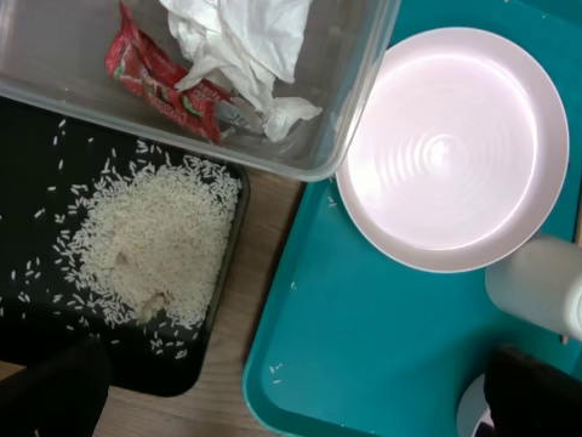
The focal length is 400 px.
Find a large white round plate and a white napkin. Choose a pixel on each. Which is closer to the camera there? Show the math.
Large white round plate: pixel (450, 175), depth: about 32.2 cm
White napkin: pixel (238, 35), depth: about 24.8 cm
Compare the depths: 24.8 < 32.2
Closer: white napkin
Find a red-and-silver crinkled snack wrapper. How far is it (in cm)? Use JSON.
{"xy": [141, 66], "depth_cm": 24.7}
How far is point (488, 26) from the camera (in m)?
0.312
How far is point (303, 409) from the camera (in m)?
0.341
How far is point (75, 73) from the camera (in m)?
0.293
